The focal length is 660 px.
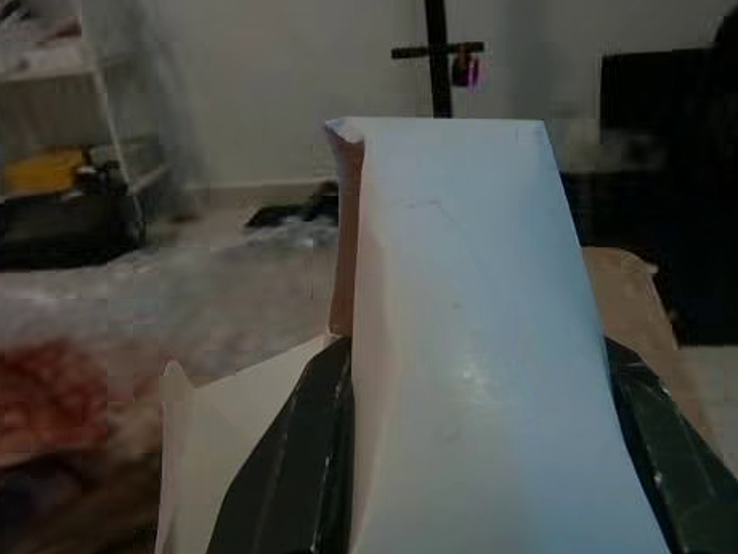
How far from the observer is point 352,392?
7.9 centimetres

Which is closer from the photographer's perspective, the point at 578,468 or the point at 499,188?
the point at 578,468

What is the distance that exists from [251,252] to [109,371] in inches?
2.87

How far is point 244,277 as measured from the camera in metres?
0.274

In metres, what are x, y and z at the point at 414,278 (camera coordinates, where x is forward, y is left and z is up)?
(0.080, -0.006, 0.000)

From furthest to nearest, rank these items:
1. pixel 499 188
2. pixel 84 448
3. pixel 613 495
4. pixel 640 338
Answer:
1. pixel 640 338
2. pixel 84 448
3. pixel 499 188
4. pixel 613 495

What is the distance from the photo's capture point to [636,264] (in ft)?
1.296

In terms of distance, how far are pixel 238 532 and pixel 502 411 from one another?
0.096 ft

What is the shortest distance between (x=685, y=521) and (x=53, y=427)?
241 millimetres

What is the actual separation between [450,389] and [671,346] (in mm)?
287

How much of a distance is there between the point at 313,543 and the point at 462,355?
0.025 metres

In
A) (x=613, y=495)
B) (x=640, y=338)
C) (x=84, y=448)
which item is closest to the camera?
(x=613, y=495)

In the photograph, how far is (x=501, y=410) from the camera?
0.221 feet

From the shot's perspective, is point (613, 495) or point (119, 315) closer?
point (613, 495)

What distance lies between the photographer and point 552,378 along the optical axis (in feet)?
0.231

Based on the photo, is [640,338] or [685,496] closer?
[685,496]

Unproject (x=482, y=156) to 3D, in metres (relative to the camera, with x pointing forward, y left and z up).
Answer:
(0.100, -0.017, 0.018)

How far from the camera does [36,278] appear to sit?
313 millimetres

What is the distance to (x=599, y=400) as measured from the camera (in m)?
0.069

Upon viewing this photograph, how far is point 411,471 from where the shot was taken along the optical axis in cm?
6.4

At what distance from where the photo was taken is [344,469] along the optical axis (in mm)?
71

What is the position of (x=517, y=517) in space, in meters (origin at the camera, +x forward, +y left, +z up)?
(0.060, -0.014, -0.022)
